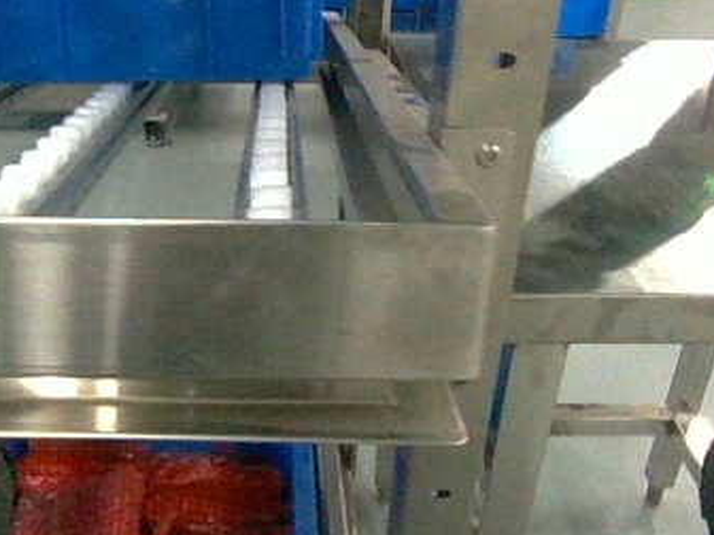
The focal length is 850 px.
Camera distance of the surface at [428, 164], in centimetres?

Somewhere near 40.9 centimetres.

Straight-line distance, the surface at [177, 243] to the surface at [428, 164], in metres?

Best guess: 0.141 metres.

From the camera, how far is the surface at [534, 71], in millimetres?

Around 430 millimetres.

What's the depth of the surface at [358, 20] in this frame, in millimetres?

About 1046 millimetres from the camera.

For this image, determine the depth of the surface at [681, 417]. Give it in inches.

About 54.5 inches from the camera.

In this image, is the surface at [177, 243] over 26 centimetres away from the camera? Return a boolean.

true

